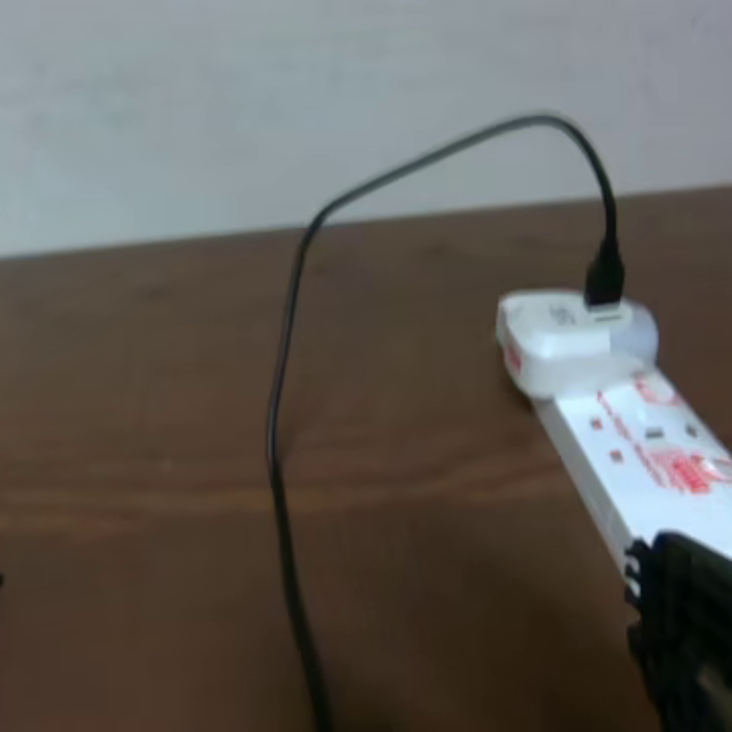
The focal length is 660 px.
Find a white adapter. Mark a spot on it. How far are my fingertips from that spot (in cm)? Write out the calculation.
Where the fingertips would meet: at (293, 605), depth ≈ 9.5 cm
White adapter: at (578, 346), depth ≈ 32.2 cm
Ahead = object depth − fingertip depth = 32.2 − 9.5 = 22.7 cm
Right of the fingertips ≈ 13.9 cm
Down from the fingertips ≈ -4.3 cm
Straight-line distance = √(ahead² + right² + down²) = √(22.7² + 13.9² + (-4.3)²) = 27.0 cm
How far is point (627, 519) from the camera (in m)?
0.268
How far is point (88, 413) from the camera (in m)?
0.407
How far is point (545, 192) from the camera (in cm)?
60.1
